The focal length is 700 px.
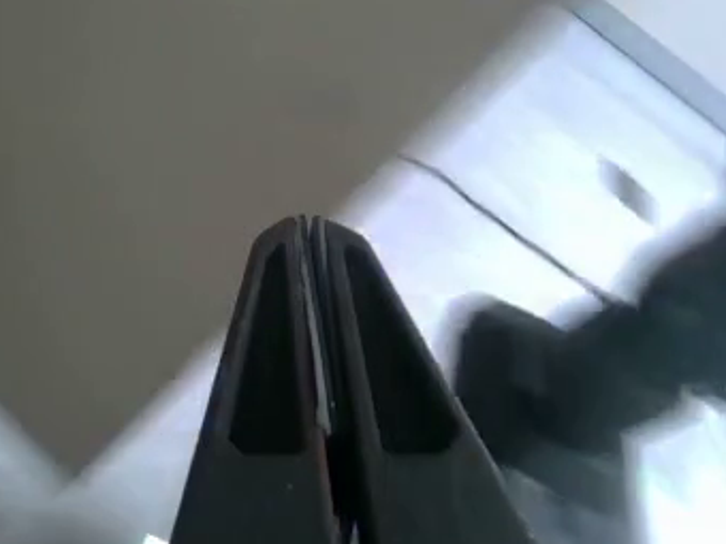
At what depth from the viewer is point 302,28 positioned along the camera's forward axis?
406 millimetres

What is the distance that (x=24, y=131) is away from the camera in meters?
0.467

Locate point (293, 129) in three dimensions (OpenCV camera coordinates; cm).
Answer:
(-4.6, -9.2, 44.6)

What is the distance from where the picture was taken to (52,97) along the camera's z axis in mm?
445

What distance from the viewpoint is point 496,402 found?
1.371 feet

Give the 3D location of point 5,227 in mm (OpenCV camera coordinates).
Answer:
(-294, -37, 534)

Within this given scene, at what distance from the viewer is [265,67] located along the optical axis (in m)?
0.424

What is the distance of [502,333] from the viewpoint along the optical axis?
1.439 feet

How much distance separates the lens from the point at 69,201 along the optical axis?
19.90 inches

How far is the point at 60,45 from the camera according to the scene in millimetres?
415

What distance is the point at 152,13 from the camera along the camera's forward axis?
400mm

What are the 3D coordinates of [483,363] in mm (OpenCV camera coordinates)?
(70, 55, 430)
